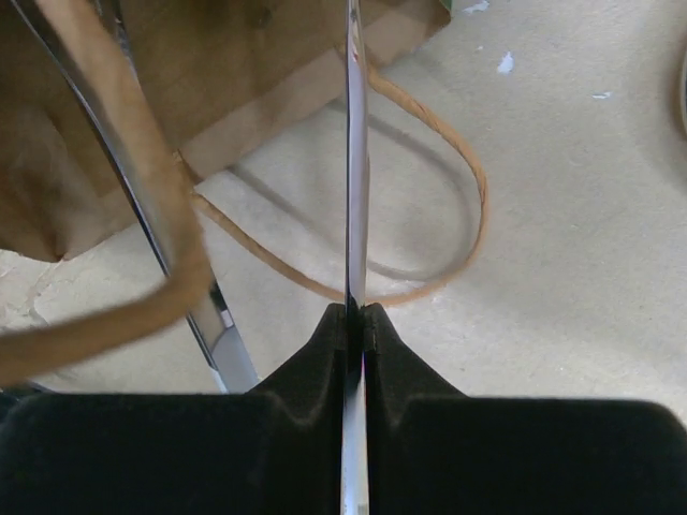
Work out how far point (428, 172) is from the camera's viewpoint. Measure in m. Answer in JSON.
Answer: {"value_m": 0.180}
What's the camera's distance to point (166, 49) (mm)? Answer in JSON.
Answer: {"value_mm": 167}
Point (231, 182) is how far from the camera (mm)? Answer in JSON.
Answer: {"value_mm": 190}
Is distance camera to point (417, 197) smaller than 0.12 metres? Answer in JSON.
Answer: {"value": false}
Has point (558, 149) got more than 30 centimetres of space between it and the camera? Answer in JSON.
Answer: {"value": false}
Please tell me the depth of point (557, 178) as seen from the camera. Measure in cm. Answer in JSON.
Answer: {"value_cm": 17.5}
